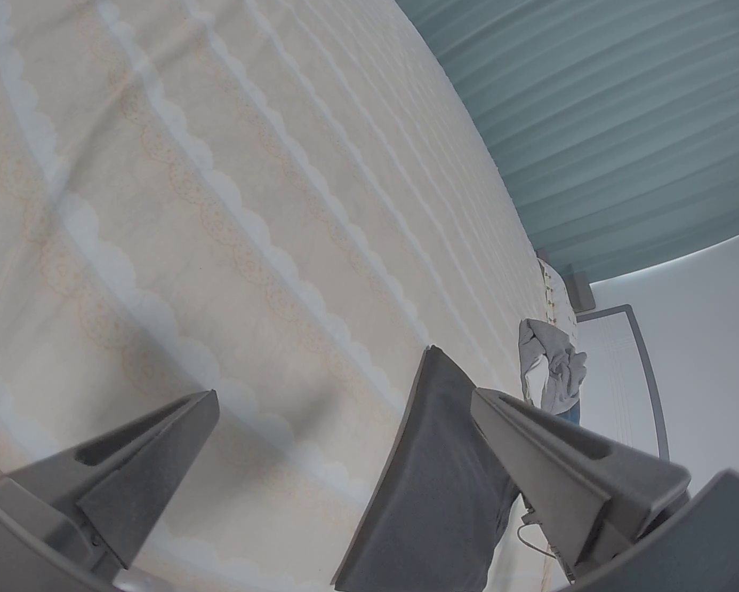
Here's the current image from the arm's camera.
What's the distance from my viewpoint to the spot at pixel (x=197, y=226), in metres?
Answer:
0.124 metres
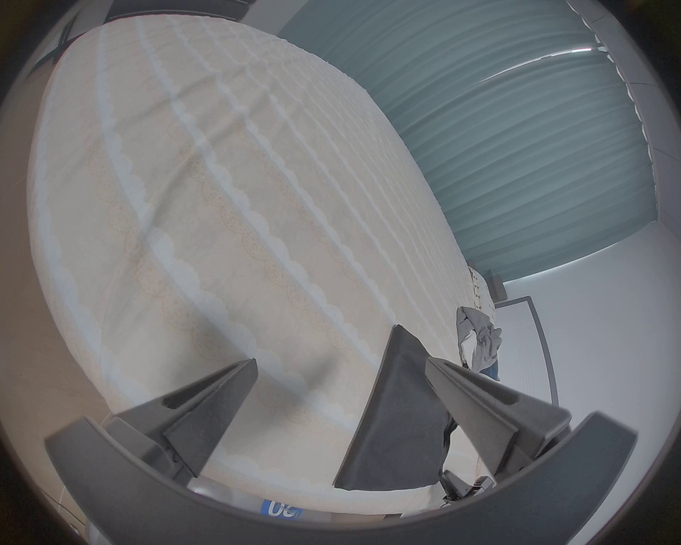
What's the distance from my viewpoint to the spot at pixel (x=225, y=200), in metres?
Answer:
0.134 metres
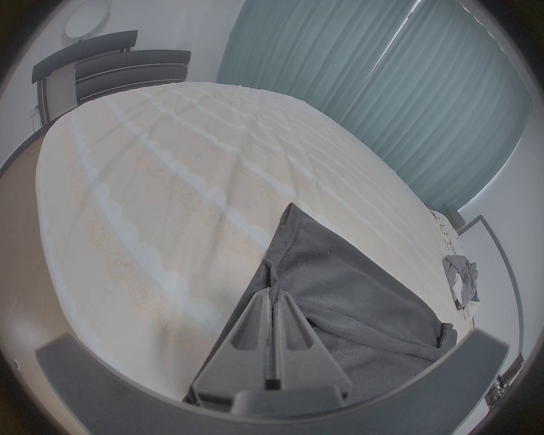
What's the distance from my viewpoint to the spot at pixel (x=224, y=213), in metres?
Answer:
0.128 metres
